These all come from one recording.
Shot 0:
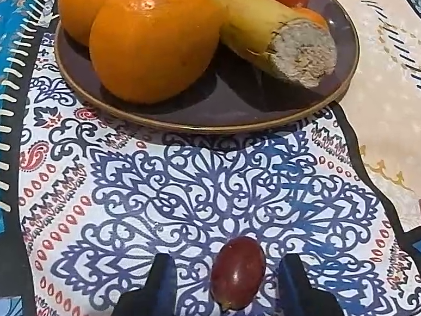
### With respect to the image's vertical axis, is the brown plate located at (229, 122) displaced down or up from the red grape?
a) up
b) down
a

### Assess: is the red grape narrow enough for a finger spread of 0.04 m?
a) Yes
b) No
a

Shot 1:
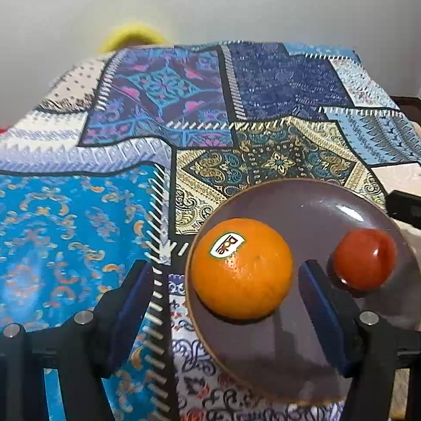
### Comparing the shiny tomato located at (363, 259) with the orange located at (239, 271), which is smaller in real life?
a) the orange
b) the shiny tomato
b

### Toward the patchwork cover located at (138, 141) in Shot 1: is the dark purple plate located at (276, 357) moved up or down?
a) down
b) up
b

